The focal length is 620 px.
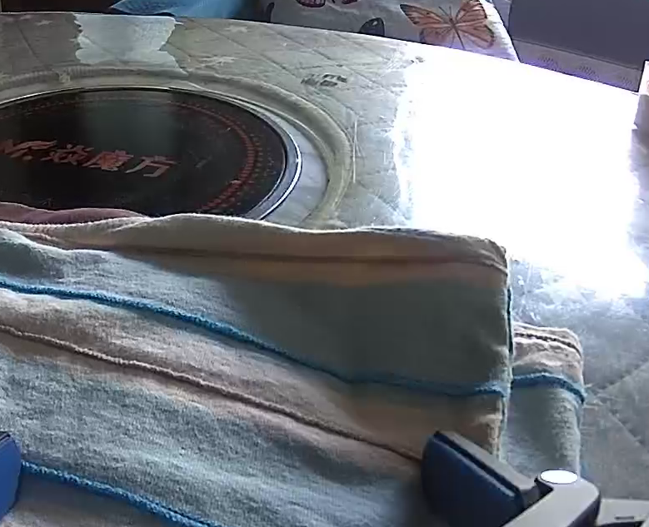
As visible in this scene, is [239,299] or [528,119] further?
[528,119]

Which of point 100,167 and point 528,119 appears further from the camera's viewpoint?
point 528,119

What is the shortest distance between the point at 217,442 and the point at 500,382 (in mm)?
78

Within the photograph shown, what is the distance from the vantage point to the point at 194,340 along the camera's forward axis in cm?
17.8

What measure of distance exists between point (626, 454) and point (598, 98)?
0.406 m

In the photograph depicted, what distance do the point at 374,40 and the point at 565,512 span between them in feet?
1.753

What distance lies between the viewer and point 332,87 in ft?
1.388

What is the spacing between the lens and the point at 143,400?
15.6 cm

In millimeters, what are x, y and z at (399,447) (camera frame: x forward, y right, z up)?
(152, 20, -46)

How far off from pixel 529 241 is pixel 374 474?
16.0cm

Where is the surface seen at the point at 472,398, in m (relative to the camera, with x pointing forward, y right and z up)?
(0.162, 0.041, -0.036)

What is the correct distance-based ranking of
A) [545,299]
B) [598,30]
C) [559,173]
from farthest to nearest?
[598,30]
[559,173]
[545,299]

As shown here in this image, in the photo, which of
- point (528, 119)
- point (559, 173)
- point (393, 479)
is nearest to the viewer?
point (393, 479)

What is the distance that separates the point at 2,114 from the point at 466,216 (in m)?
0.296

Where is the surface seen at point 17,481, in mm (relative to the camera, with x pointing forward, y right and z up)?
(120, -67, -49)

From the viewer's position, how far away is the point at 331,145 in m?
0.340

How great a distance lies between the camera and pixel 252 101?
1.288 feet

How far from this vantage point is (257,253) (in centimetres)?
21.1

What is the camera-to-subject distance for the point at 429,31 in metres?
1.430

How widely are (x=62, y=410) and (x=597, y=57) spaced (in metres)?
1.863

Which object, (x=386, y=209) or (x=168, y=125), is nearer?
(x=386, y=209)

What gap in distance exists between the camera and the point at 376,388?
0.555 ft

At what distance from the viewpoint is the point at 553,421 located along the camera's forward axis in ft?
0.552
